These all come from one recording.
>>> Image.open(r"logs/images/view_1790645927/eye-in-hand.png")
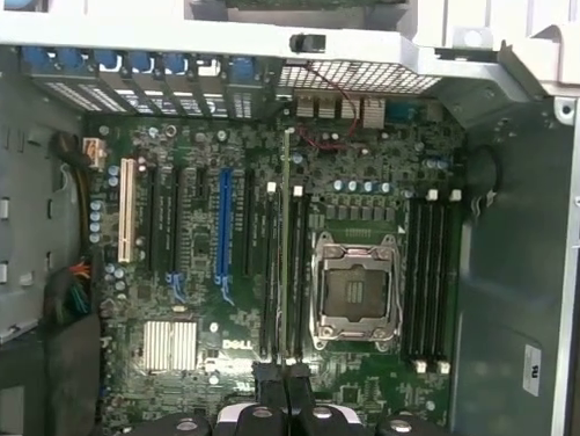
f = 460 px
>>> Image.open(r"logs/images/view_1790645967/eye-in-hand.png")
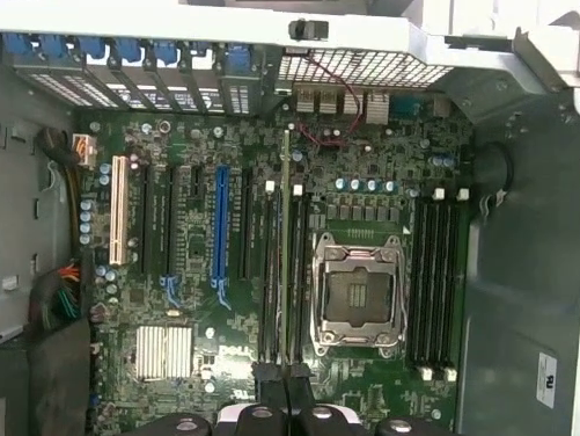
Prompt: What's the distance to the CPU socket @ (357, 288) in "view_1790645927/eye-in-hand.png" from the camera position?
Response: Roughly 39.8 centimeters.

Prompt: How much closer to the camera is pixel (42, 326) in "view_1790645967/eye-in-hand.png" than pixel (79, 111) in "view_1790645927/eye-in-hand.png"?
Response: 7.3 centimeters.

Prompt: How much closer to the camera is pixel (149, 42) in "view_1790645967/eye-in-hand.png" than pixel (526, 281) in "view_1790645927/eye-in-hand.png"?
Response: 5.8 centimeters.

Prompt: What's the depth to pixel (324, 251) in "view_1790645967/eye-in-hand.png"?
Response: Roughly 37.7 centimeters.

